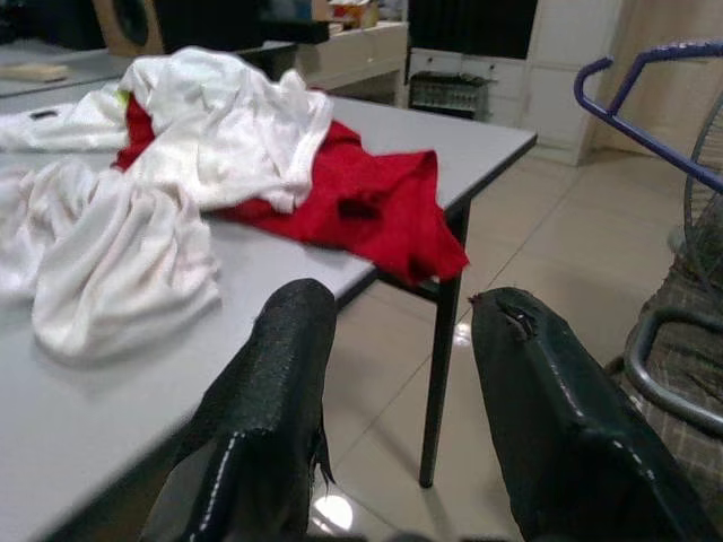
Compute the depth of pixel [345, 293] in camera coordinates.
30cm

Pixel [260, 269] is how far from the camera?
31cm

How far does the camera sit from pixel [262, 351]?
7cm

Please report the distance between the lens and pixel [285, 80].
45cm

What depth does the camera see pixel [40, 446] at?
20cm

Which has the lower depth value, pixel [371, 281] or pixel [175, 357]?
pixel [175, 357]

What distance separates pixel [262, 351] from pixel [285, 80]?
44cm

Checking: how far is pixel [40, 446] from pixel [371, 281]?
20cm

